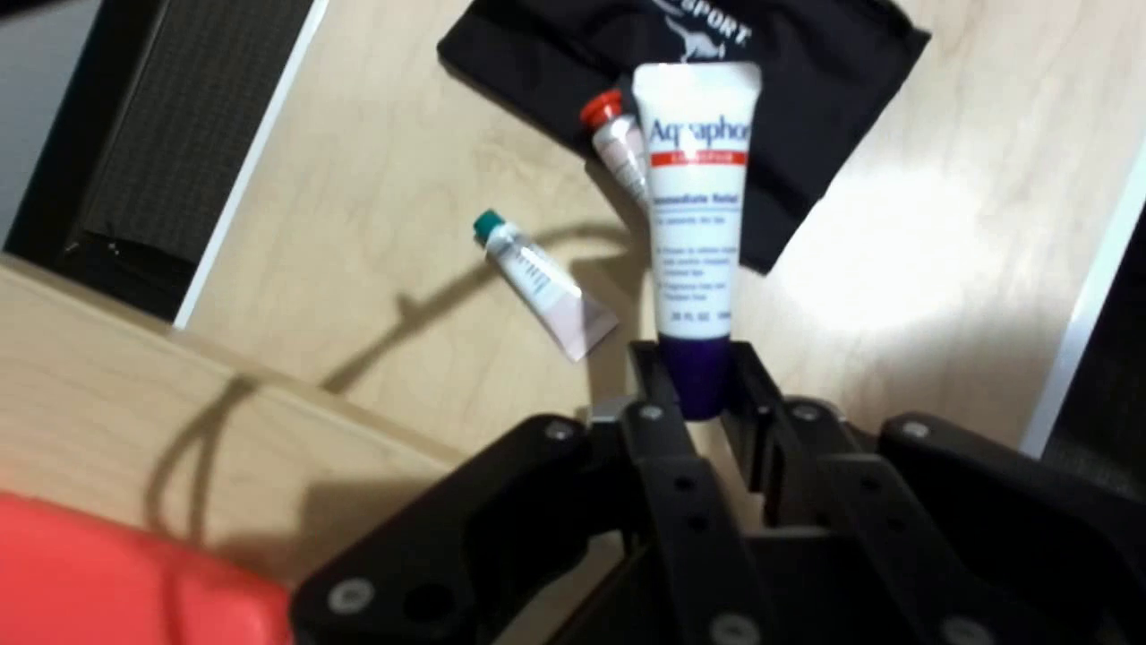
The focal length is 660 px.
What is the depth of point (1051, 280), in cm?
24.0
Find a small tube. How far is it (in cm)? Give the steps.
Location: (578, 321)
Endpoints: (479, 216), (597, 342)
Apparent size = √((597 - 479)² + (342 - 216)²) = 173 px
Real size ≈ 7.2 cm
Distance from the camera = focal length × real size / apparent size = 660 × 7.2 / 173 = 27.5 cm
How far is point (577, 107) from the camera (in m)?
0.274
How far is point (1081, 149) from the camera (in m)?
0.243
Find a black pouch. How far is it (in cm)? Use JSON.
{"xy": [543, 50], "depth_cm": 27.9}
